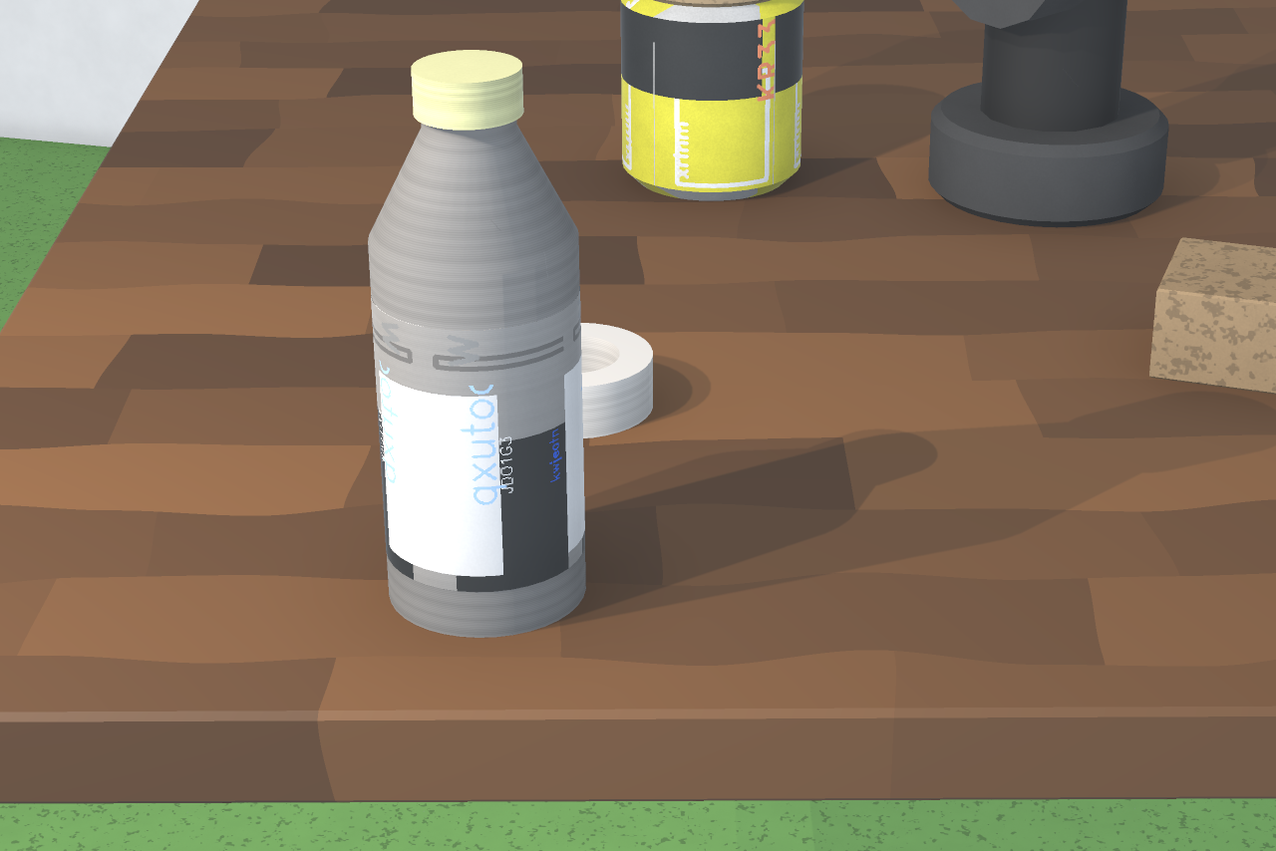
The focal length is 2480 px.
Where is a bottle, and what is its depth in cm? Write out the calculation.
Pixel: (478, 364)
Endpoints: (468, 50), (483, 636)
Size in pixels = sqrt((483 - 468)^2 + (636 - 50)^2) = 586 px
Actual size: about 16.7 cm
Depth = focal length * actual size / size in pixels = 2480 * 16.7 / 586 = 70.7 cm
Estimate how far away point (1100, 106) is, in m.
1.00
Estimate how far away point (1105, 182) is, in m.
0.99
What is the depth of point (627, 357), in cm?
84.2
